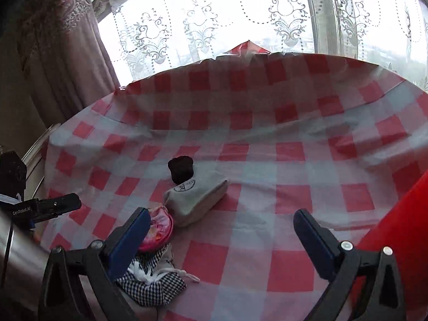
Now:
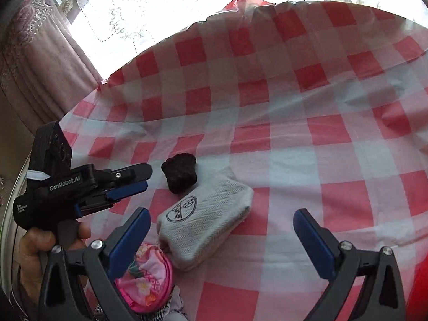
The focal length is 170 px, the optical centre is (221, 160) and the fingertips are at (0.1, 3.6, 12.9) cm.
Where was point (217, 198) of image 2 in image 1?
[209, 181]
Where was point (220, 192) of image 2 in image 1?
[211, 179]
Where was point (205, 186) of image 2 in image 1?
[200, 176]
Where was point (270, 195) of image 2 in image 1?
[242, 188]
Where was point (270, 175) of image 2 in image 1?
[243, 176]
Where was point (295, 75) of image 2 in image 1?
[274, 111]
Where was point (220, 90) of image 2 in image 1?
[216, 115]
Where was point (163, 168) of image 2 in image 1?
[168, 164]
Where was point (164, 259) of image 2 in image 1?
[169, 215]
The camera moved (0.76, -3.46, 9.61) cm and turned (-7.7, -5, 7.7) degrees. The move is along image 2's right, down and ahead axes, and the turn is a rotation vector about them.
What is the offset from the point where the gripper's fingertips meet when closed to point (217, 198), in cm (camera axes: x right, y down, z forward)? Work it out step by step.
In image 1: (209, 181)
Lens distortion: small
With the camera's turn undone = (209, 181) rotated by (7.7, 5, -7.7) degrees = (225, 158)
Parallax in y = 158 - 198 = -40 px
Pixels from centre = 158 - 160 = -2 px
Depth = (focal length · move down - pixels from centre · move ahead) / parallax = (170 · (-3.46) - (-2) · 9.61) / (-40) = (-588.2 - (-19.22)) / (-40) = -568.98 / (-40) = 14.2 cm
Right of the camera = (x - centre x) · depth / focal length = (217 - 221) · 14.2 / 170 = -0.3 cm
Down from the camera = (y - centre y) · depth / focal length = (198 - 160) · 14.2 / 170 = 3.2 cm
From the fingertips = (right, down, depth) - fingertips = (-0.3, 3.2, 14.2) - (0.1, 3.6, 12.9) = (-0.4, -0.4, 1.3) cm
If I closed now, would that point be between the fingertips? maybe
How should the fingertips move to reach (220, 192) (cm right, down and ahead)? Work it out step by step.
In image 1: (211, 179)
Lens distortion: small
With the camera's turn undone = (211, 179) rotated by (7.7, 5, -7.7) degrees = (227, 156)
Parallax in y = 156 - 192 = -36 px
Pixels from centre = 156 - 160 = -4 px
Depth = (focal length · move down - pixels from centre · move ahead) / parallax = (170 · (-3.46) - (-4) · 9.61) / (-36) = (-588.2 - (-38.44)) / (-36) = -549.76 / (-36) = 15.3 cm
Right of the camera = (x - centre x) · depth / focal length = (220 - 221) · 15.3 / 170 = -0.1 cm
Down from the camera = (y - centre y) · depth / focal length = (192 - 160) · 15.3 / 170 = 2.9 cm
From the fingertips = (right, down, depth) - fingertips = (-0.1, 2.9, 15.3) - (0.1, 3.6, 12.9) = (-0.2, -0.7, 2.4) cm
If I closed now, would that point be between the fingertips? no
